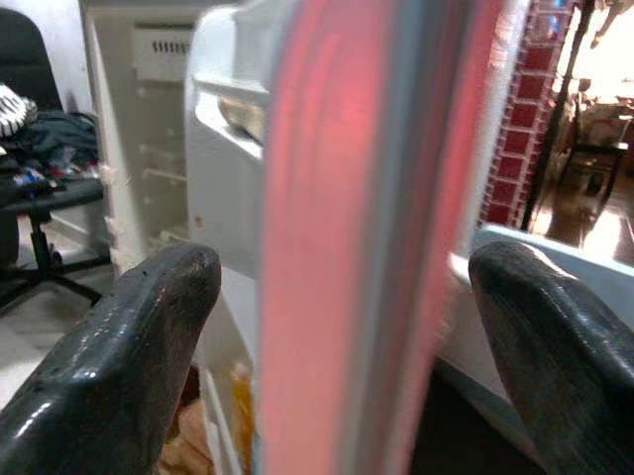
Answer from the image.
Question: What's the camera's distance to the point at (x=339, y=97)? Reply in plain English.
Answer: Maybe 21.3 centimeters.

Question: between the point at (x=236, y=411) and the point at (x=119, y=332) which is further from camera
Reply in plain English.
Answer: I think the point at (x=236, y=411).

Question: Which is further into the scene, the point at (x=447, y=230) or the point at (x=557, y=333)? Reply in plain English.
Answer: The point at (x=447, y=230), it's more distant.

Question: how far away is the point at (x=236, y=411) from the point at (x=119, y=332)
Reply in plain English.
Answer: Estimated: 59.3 centimeters.

